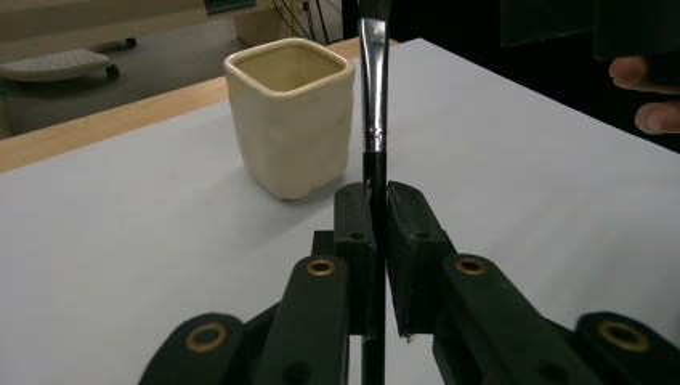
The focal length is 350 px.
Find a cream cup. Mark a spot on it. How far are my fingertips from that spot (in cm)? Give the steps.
Where the fingertips would meet: at (369, 215), depth ≈ 11.4 cm
Cream cup: at (291, 113), depth ≈ 23.8 cm
Forward = object depth − fingertip depth = 23.8 − 11.4 = 12.4 cm
Right of the fingertips ≈ -4.3 cm
Down from the fingertips ≈ -6.2 cm
Distance = √(forward² + right² + down²) = √(12.4² + (-4.3)² + (-6.2)²) = 14.5 cm
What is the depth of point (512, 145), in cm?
38.2
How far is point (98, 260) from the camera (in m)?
0.259
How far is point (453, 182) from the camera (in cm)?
33.6
